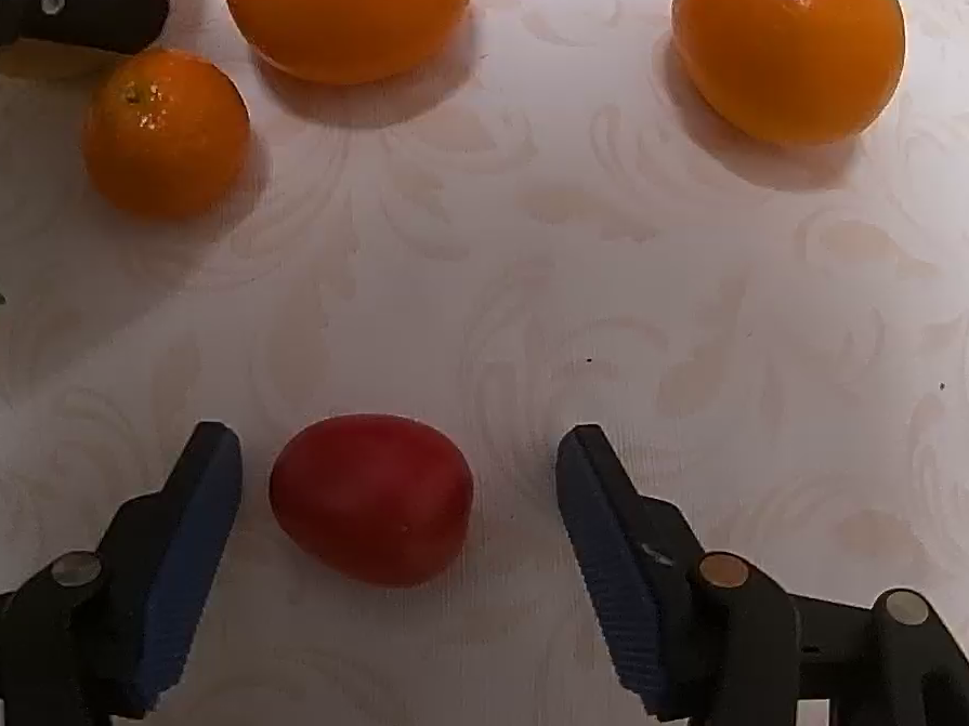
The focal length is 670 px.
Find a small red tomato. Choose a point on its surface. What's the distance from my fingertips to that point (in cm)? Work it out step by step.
Where the fingertips would meet: at (399, 457), depth: about 12.9 cm
Small red tomato: at (371, 492), depth: about 10.0 cm
Forward = object depth - fingertip depth = 10.0 - 12.9 = -2.9 cm
Right of the fingertips: about -0.5 cm
Down from the fingertips: about -0.2 cm
Total distance = sqrt(forward^2 + right^2 + down^2) = sqrt((-2.9)^2 + (-0.5)^2 + (-0.2)^2) = 2.9 cm
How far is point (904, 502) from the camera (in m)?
0.11
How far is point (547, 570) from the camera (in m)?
0.12
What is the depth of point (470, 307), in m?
0.14
